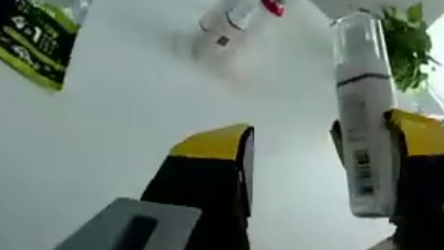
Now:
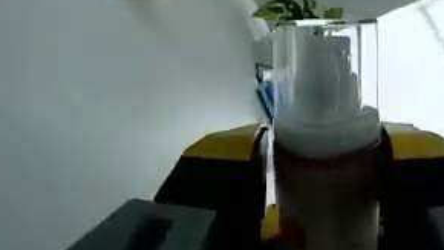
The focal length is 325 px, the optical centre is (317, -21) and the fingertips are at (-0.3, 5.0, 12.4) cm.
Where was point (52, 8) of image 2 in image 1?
[135, 101]
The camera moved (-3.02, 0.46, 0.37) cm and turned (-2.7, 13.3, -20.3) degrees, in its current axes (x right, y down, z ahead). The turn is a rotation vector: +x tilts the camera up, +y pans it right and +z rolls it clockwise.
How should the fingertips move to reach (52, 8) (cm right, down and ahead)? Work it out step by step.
Same point in image 1: (135, 101)
Lens distortion: too large to triangulate
Depth by eye ≈ 21.1 cm
Right of the camera ≈ -23.0 cm
Down from the camera ≈ 2.5 cm
Offset = (right, down, depth) − fingertips = (-23.0, 2.5, 21.1) − (-0.3, 5.0, 12.4) = (-22.7, -2.5, 8.7) cm
Between the fingers? no
